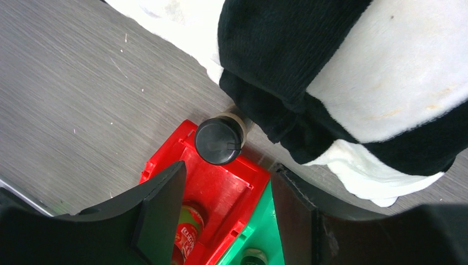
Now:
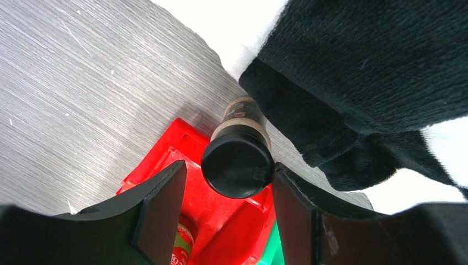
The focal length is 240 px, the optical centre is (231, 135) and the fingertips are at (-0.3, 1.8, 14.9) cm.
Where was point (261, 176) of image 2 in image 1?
[232, 146]
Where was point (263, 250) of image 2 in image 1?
[250, 216]
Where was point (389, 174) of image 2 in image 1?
[329, 145]
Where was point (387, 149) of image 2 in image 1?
[321, 124]
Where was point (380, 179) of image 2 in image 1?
[323, 149]
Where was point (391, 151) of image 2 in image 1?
[324, 126]
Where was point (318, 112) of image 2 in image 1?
[267, 100]
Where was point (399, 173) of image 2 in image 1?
[336, 143]
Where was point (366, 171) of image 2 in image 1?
[312, 143]
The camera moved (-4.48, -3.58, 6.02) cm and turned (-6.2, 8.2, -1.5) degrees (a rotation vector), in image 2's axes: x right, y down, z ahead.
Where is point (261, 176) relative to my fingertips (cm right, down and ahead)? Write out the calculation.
Match in image 1: (232, 146)
Lens distortion: small
With the camera's turn undone = (232, 146) rotated by (6.2, -8.2, 1.5) degrees = (197, 120)
Disparity in x = 197 − 261 = -64 px
Pixels from centre = 197 − 231 = -34 px
Depth = (focal length × move right − pixels from centre × move ahead) ÷ disparity = (240 × (-4.48) − (-34) × 6.02) ÷ (-64) = (-1075.2 − (-204.68)) ÷ (-64) = -870.52 ÷ (-64) = 13.6 cm
Right of the camera = (x − centre x) × depth ÷ focal length = (261 − 231) × 13.6 ÷ 240 = 1.7 cm
Down from the camera = (y − centre y) × depth ÷ focal length = (176 − 135) × 13.6 ÷ 240 = 2.3 cm
Offset = (right, down, depth) − fingertips = (1.7, 2.3, 13.6) − (-0.3, 1.8, 14.9) = (2.0, 0.5, -1.3) cm
If I closed now, would that point be between the fingertips? maybe
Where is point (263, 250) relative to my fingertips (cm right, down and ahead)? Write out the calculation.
Match in image 1: (250, 216)
Lens distortion: small
With the camera's turn undone = (250, 216) rotated by (6.2, -8.2, 1.5) degrees = (214, 188)
Disparity in y = 188 − 250 = -62 px
Pixels from centre = 188 − 135 = 53 px
Depth = (focal length × move down − pixels from centre × move ahead) ÷ disparity = (240 × (-3.58) − 53 × 6.02) ÷ (-62) = (-859.2 − 319.06) ÷ (-62) = -1178.26 ÷ (-62) = 19.0 cm
Right of the camera = (x − centre x) × depth ÷ focal length = (263 − 231) × 19.0 ÷ 240 = 2.5 cm
Down from the camera = (y − centre y) × depth ÷ focal length = (250 − 135) × 19.0 ÷ 240 = 9.1 cm
Offset = (right, down, depth) − fingertips = (2.5, 9.1, 19.0) − (-0.3, 1.8, 14.9) = (2.8, 7.3, 4.1) cm
If I closed now, would that point be between the fingertips? no
